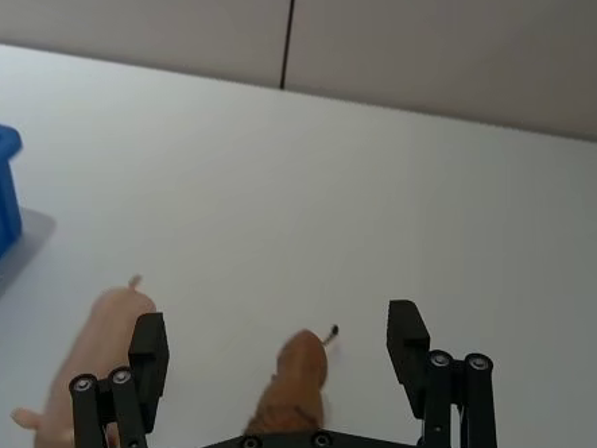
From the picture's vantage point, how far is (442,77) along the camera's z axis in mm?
499

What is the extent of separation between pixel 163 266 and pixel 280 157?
0.497 ft

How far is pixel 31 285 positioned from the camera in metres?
0.301

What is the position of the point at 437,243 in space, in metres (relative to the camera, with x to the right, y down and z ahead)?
(0.096, 0.013, 0.377)

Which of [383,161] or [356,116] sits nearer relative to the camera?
[383,161]

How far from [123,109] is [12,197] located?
0.577 feet

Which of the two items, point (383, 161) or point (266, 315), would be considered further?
point (383, 161)

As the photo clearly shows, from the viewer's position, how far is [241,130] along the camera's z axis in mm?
460

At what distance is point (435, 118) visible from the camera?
0.519 metres

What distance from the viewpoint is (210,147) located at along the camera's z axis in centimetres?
43.2

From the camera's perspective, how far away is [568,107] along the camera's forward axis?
19.64 inches

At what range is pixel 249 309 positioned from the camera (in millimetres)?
311

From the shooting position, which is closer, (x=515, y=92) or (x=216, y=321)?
(x=216, y=321)

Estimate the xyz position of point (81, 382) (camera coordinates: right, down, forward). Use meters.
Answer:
(-0.060, 0.044, 0.146)

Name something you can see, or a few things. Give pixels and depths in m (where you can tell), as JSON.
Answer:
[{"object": "table", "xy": [440, 213], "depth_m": 0.404}, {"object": "brown doll", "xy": [293, 387]}]

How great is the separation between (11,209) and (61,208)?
46 millimetres

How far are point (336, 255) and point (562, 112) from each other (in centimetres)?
29.4

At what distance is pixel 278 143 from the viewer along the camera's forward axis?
45.0 cm
